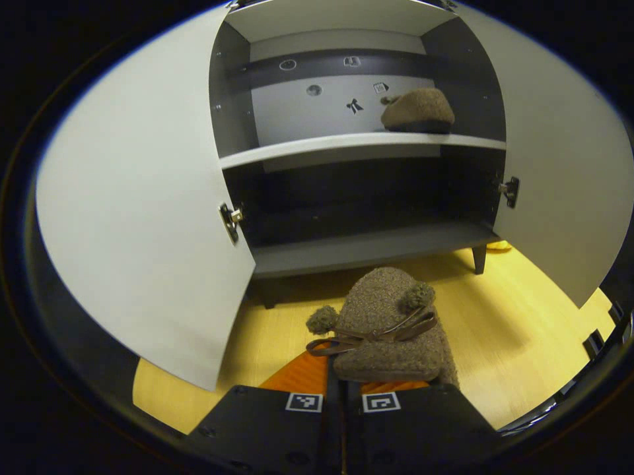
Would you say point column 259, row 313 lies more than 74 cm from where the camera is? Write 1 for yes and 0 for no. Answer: 0
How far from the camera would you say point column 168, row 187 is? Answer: 15.5 cm
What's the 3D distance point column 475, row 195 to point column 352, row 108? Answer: 37.5 cm
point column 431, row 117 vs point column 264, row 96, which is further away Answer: point column 264, row 96
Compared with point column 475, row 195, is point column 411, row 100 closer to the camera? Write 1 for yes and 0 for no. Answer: 1
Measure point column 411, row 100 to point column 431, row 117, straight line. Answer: 4.6 cm
